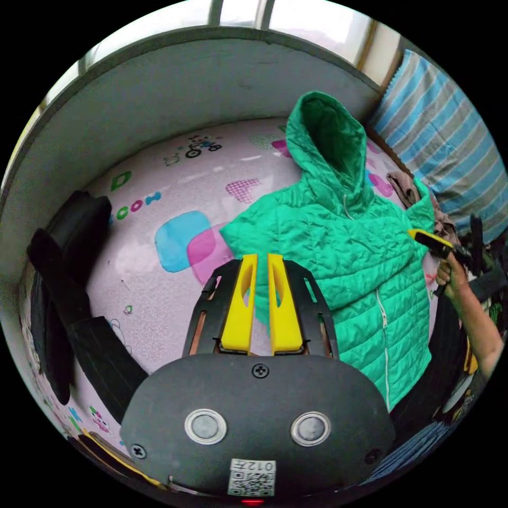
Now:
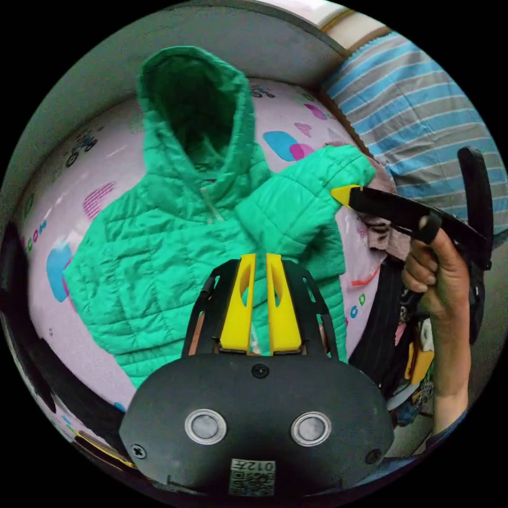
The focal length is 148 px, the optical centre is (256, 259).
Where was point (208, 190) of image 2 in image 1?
[348, 197]
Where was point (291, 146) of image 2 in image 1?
[369, 176]
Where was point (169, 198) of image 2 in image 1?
[328, 197]
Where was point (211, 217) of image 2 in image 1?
[348, 217]
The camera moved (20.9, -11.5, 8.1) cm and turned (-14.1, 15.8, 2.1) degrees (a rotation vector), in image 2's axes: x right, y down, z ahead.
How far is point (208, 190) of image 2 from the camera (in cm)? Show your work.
Match in image 1: (348, 197)
Lens distortion: too large to triangulate
Depth by eye ≈ 21.9 cm
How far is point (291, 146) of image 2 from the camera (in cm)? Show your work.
Match in image 1: (369, 176)
Lens distortion: too large to triangulate
Depth by eye ≈ 36.0 cm
